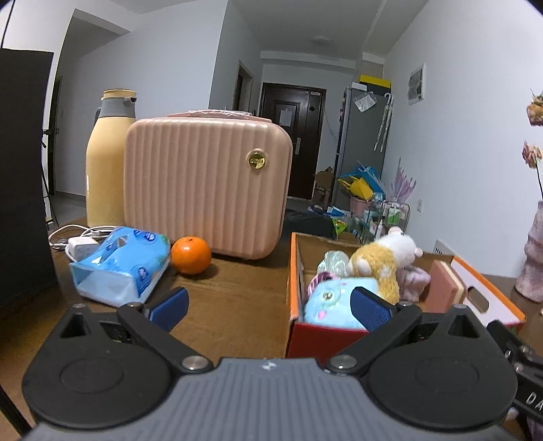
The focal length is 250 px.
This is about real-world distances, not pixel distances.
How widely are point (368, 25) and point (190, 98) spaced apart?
232.4cm

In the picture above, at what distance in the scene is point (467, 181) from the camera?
3.410 feet

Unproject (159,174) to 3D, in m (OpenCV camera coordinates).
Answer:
(-0.190, -0.089, 0.401)

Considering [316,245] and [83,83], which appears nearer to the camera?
[316,245]

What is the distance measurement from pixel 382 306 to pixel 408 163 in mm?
2267

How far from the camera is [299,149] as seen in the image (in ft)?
14.808

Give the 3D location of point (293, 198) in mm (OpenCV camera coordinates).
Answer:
(441, -518, 4749)

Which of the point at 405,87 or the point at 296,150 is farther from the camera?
the point at 296,150

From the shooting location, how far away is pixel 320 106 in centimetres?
420.2

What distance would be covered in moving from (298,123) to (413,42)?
2.830 meters

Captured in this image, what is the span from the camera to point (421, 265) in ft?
1.319

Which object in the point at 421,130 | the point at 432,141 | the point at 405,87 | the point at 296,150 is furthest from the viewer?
the point at 296,150

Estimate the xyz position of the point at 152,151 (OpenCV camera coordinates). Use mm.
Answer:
(-201, -128, 390)

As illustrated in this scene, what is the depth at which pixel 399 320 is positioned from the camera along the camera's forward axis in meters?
0.080

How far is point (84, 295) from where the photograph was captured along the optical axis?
0.258m

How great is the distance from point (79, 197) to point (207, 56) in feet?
8.737

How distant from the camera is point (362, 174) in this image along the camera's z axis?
97.23 inches

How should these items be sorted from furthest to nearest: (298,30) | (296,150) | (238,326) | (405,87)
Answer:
(296,150)
(298,30)
(405,87)
(238,326)

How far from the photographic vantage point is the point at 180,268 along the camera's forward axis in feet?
1.177

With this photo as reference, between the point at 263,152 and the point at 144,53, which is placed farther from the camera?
the point at 144,53

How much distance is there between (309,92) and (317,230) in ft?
12.749

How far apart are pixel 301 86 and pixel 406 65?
8.188 ft

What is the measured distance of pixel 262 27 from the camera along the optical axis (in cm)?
282.8
